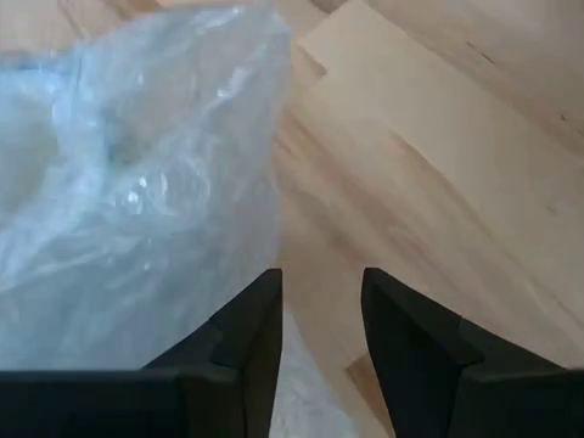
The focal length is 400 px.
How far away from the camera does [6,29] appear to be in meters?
0.32

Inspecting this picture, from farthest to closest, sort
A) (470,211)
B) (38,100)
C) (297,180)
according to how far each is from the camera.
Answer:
(38,100) > (297,180) > (470,211)

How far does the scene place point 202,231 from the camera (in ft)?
0.65

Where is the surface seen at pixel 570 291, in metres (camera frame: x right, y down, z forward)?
(0.107, 0.028, 0.151)

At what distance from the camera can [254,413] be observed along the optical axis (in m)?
0.06

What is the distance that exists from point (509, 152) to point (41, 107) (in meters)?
0.27

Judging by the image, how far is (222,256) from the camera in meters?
0.20

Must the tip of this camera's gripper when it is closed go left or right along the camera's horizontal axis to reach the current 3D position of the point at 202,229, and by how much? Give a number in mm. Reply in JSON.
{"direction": "left", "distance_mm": 55}

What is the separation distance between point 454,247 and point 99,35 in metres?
0.28

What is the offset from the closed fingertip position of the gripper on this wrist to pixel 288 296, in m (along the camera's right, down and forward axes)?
(-0.012, 0.016, 0.072)

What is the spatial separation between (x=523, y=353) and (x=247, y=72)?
8.12 inches

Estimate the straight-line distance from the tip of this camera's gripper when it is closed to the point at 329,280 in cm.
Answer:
7.0

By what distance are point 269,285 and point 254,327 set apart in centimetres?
2.2

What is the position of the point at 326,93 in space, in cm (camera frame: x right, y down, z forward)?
(1.9, -6.8, 21.2)

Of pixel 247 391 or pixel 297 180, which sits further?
pixel 297 180

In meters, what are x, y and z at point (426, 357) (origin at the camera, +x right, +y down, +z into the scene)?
(0.023, 0.024, 0.068)

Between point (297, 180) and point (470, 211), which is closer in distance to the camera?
point (470, 211)

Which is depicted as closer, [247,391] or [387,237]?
[247,391]

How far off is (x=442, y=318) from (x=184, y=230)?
0.15m

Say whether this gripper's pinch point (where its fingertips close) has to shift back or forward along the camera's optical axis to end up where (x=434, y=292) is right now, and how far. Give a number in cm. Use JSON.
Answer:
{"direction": "forward", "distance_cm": 5.5}

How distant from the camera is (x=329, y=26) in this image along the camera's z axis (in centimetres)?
22.7

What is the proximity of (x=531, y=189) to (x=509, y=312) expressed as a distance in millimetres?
53

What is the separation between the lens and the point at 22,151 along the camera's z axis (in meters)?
0.24

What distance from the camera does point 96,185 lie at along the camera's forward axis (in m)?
0.21

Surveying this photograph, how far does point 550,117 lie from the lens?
17.5 cm

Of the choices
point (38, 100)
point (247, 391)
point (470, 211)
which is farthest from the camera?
point (38, 100)

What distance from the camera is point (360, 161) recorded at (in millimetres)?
193
